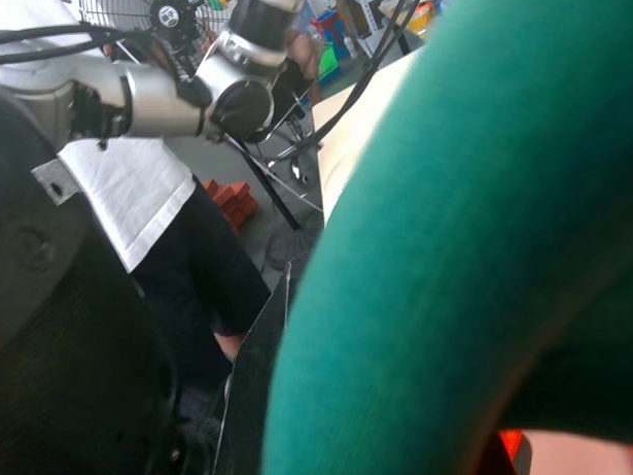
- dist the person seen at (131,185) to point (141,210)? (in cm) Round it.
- My estimate is 4 cm.
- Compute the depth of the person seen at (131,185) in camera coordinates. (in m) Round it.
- Around 0.60 m.
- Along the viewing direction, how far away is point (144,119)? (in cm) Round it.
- The camera is 33 cm from point (144,119).
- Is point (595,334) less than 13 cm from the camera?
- Yes.
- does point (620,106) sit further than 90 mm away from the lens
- No.
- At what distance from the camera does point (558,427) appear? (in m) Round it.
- I'd estimate 0.07 m.
